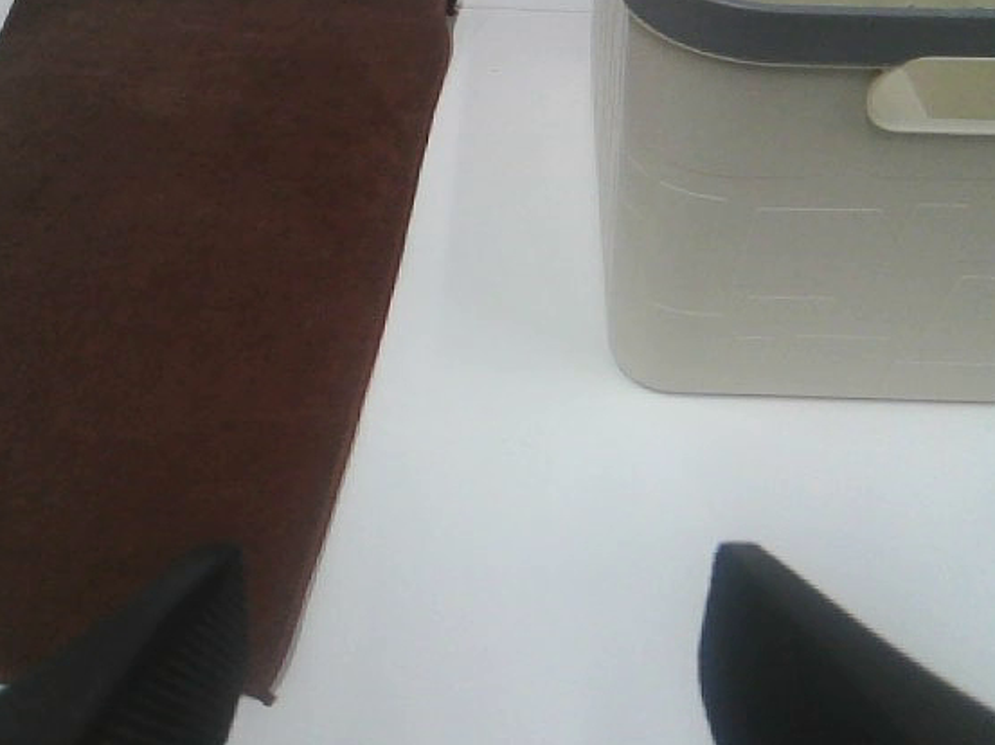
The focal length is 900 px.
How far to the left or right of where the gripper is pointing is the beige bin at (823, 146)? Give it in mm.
Roughly 125 millimetres right.

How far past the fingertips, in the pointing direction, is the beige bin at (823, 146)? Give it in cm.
21.5 centimetres more.

